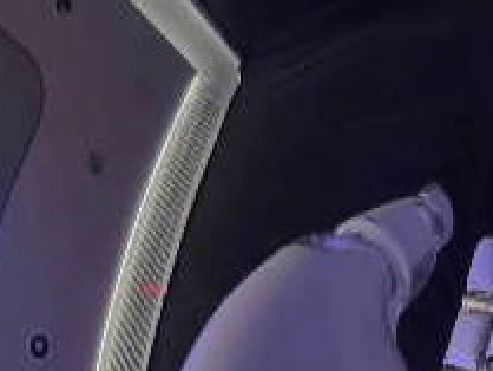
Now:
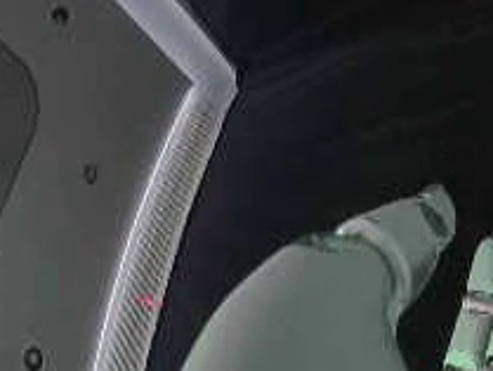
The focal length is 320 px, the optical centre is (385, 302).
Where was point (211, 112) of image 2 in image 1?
[214, 101]
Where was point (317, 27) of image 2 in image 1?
[319, 17]
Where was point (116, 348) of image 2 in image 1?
[120, 340]
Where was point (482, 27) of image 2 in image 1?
[484, 21]
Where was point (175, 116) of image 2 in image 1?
[178, 106]
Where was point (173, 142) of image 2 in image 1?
[175, 132]
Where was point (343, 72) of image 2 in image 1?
[345, 63]
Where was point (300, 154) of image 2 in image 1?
[303, 145]
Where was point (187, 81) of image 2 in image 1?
[190, 69]
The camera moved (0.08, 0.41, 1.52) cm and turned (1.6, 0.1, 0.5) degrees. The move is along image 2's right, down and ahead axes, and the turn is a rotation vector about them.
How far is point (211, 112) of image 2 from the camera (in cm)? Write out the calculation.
In image 1: (214, 101)
Lens distortion: too large to triangulate
Estimated depth ~ 137.5 cm
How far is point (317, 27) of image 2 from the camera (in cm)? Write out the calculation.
In image 1: (319, 17)
Lens distortion: too large to triangulate
Estimated depth ~ 124.9 cm
